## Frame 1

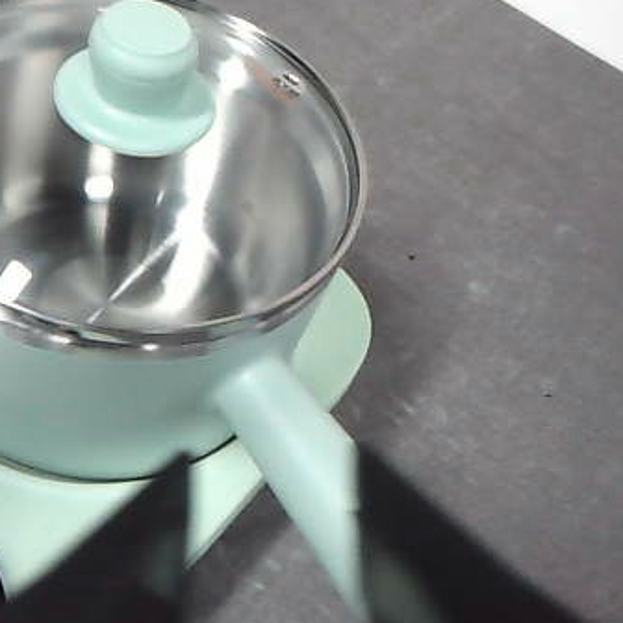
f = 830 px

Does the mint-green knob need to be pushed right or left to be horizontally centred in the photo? right
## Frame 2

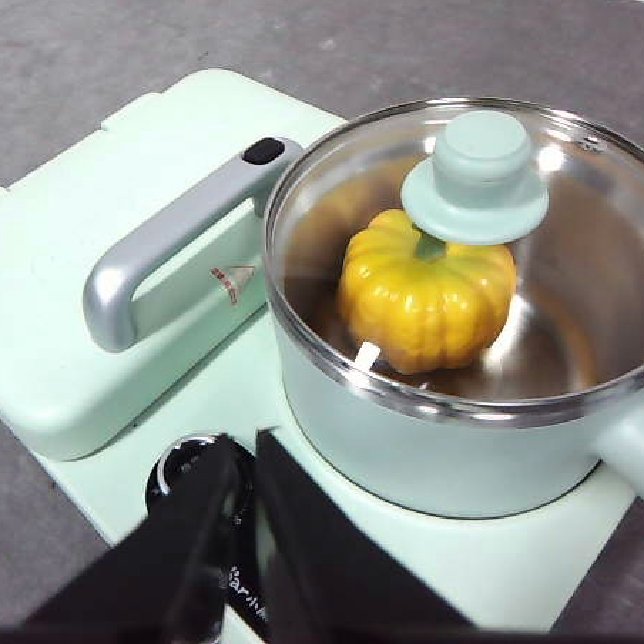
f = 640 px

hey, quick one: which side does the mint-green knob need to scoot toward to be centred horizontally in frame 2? left
